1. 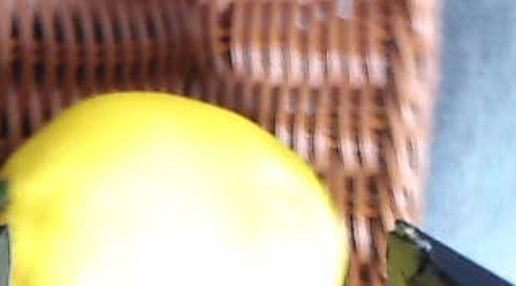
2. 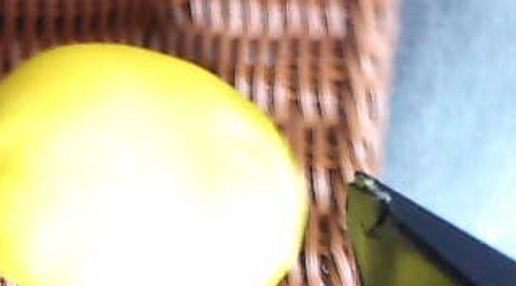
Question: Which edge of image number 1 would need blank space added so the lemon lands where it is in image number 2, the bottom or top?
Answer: bottom

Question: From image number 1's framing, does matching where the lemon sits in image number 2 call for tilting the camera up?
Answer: no

